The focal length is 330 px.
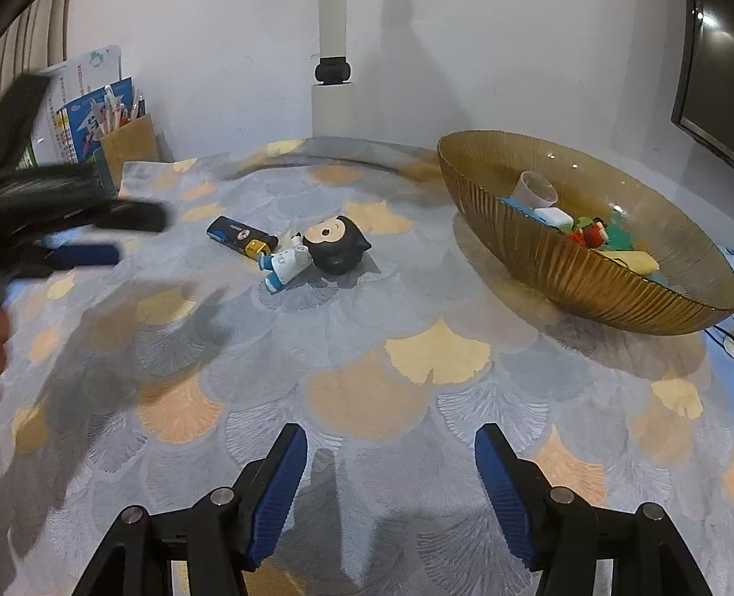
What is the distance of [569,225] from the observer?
240 mm

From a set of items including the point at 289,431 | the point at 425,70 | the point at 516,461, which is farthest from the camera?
the point at 425,70

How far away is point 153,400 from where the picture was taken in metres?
0.148

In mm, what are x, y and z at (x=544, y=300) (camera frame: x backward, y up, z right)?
(-201, 1, 119)

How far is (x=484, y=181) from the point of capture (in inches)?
11.09

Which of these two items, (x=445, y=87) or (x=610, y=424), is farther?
(x=445, y=87)

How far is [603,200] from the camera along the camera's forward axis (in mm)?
275

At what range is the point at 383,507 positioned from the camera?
11.1 cm

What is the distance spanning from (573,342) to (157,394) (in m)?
0.245

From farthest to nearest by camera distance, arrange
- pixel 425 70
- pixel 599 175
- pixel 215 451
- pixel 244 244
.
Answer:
pixel 425 70 > pixel 599 175 > pixel 244 244 > pixel 215 451

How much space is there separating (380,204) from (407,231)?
0.043m

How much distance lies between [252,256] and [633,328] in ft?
0.852

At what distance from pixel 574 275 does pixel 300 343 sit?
146 mm

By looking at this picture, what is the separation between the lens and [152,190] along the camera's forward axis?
39.9cm

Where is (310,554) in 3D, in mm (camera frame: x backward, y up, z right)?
(-96, -95, -23)

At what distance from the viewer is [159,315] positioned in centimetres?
20.0

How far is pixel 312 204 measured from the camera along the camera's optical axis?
0.277m

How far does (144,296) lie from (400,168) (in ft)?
0.867

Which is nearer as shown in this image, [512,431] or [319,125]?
[512,431]

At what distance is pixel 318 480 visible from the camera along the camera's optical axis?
0.120 m

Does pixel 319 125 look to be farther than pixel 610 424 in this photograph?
Yes

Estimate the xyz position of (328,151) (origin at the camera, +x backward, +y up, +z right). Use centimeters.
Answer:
(-32.1, 15.4, -4.2)

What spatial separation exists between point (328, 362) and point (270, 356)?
3.2 cm
